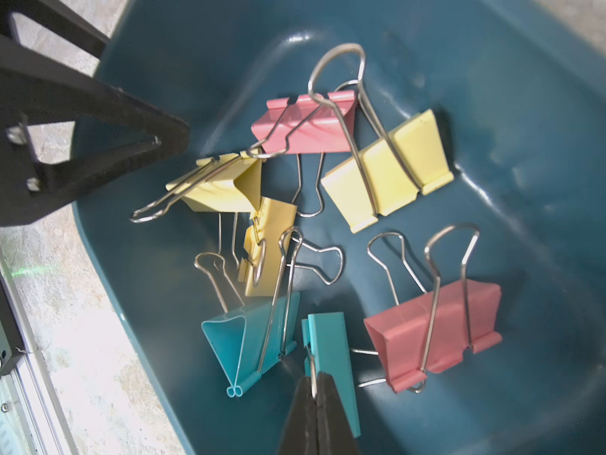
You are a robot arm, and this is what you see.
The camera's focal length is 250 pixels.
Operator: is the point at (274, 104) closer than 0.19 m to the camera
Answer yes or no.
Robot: Yes.
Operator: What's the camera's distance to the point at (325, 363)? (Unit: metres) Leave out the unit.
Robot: 0.118
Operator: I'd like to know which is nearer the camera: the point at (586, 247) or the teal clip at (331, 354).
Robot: point at (586, 247)
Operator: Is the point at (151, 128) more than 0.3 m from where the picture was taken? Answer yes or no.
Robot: No.
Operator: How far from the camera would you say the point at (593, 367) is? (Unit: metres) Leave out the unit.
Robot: 0.093
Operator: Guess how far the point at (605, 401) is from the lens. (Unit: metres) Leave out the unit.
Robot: 0.087
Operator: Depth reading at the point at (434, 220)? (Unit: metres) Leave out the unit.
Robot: 0.117
